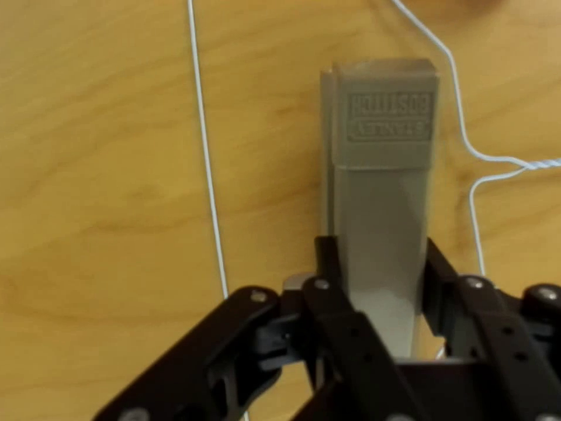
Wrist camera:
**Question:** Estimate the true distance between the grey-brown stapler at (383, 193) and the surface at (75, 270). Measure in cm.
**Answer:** about 16.7 cm

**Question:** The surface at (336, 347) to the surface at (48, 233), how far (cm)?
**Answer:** about 19.0 cm

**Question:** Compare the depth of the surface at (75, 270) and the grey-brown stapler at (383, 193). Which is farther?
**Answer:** the surface at (75, 270)

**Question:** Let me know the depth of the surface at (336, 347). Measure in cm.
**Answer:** about 9.1 cm

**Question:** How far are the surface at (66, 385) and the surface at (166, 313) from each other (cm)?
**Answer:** about 6.7 cm

